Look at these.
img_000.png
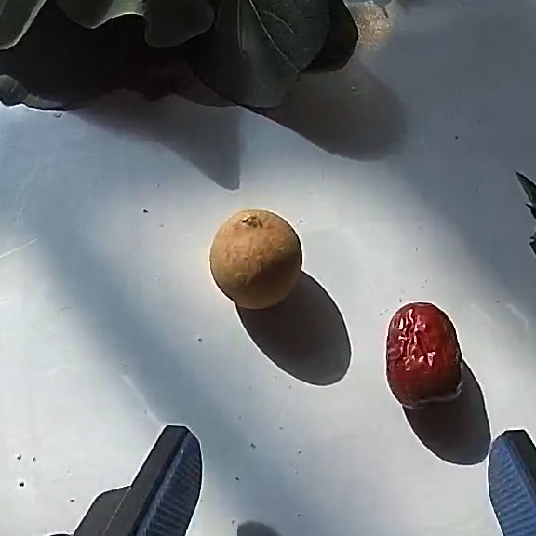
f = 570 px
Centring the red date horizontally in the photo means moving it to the left.
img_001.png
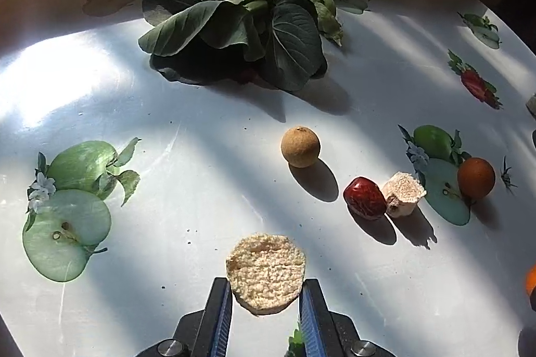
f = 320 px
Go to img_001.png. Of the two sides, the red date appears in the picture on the right.
